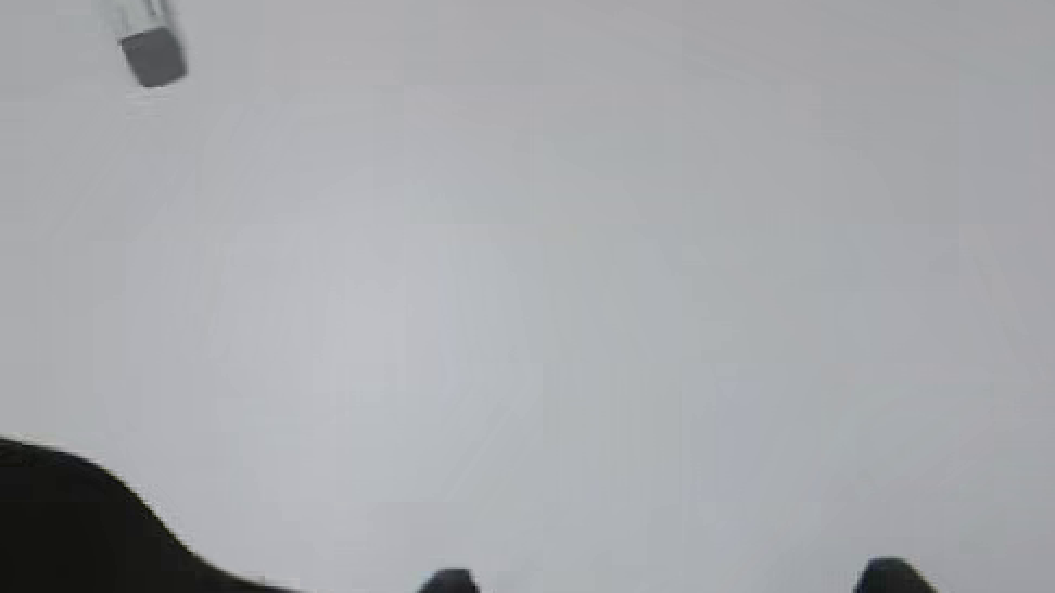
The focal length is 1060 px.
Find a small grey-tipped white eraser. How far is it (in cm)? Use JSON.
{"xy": [140, 11], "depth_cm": 32.4}
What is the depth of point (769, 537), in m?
0.32
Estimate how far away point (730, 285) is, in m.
0.34
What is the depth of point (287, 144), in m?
0.33
